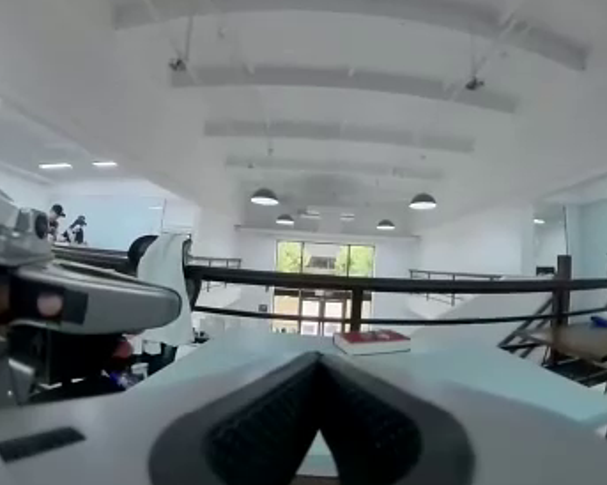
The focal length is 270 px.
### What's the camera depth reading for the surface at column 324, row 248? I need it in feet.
Approximately 21.1 feet.

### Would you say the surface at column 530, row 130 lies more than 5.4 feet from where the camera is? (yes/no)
yes

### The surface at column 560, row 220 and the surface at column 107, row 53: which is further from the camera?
The surface at column 560, row 220 sits farther back.

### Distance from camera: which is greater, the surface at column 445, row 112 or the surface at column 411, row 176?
The surface at column 411, row 176, I'd say.

